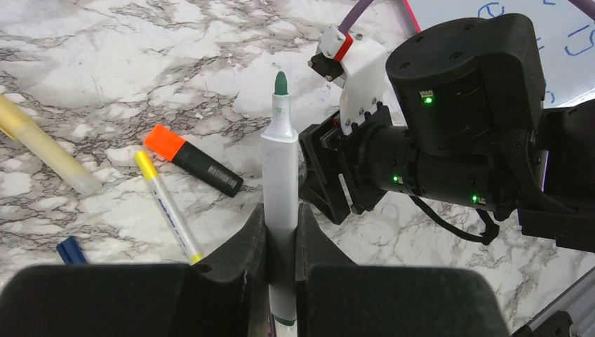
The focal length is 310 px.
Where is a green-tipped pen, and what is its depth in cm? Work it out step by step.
Position in the image: (280, 168)
Edges: (263, 199), (297, 198)
Apparent size = sqrt((297 - 263)**2 + (199 - 198)**2) = 34 px
Actual size ~ 1.2 cm
Distance = focal length * actual size / apparent size = 310 * 1.2 / 34 = 10.9 cm
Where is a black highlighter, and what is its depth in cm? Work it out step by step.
Position in the image: (203, 168)
Edges: (149, 133), (239, 190)
Apparent size = sqrt((239 - 149)**2 + (190 - 133)**2) = 107 px
Actual size ~ 10.6 cm
Distance = focal length * actual size / apparent size = 310 * 10.6 / 107 = 30.7 cm
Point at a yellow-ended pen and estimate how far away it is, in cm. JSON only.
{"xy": [167, 206], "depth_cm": 29.7}
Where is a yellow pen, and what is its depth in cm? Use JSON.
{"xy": [42, 144], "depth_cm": 26.1}
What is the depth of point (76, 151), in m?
0.284
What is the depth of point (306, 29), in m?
0.442
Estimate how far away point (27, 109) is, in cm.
27.8
